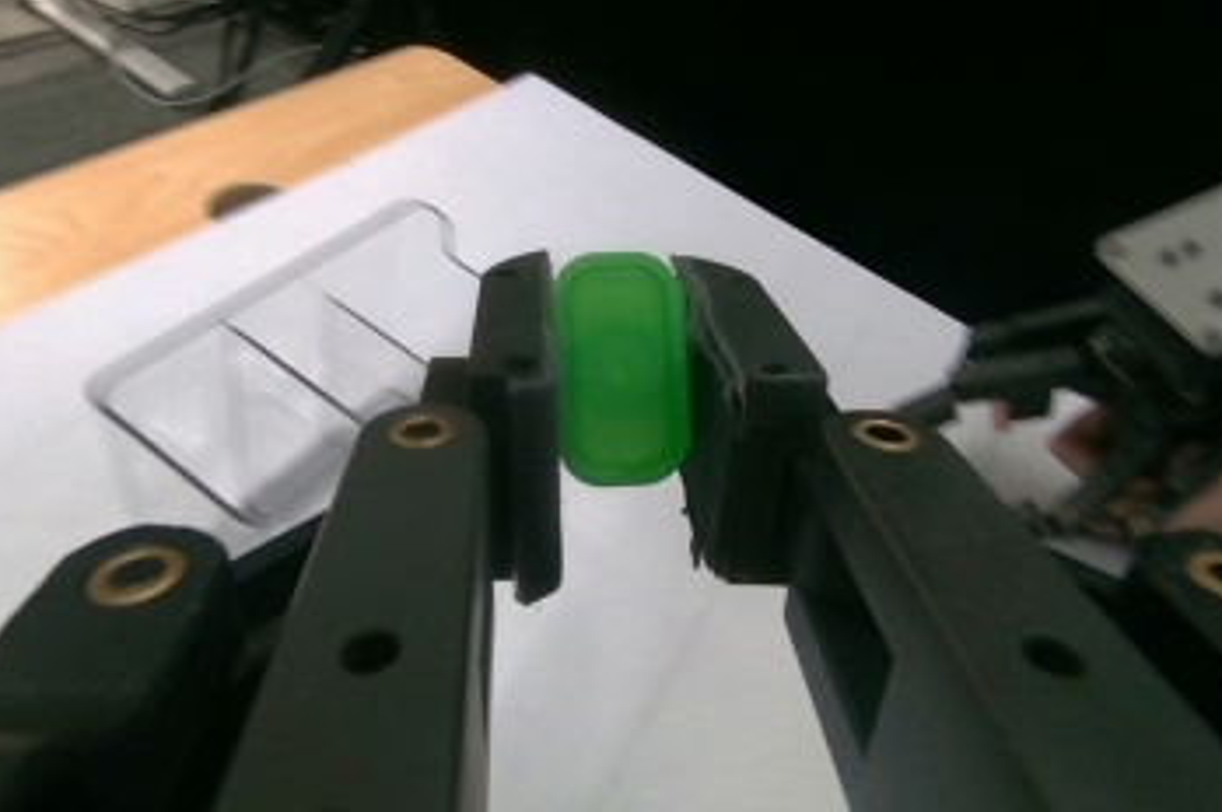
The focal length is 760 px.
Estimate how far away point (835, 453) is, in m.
0.077
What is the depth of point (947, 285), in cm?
66.4
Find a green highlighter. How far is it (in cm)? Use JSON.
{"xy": [618, 295], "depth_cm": 10.3}
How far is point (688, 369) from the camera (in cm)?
10.2
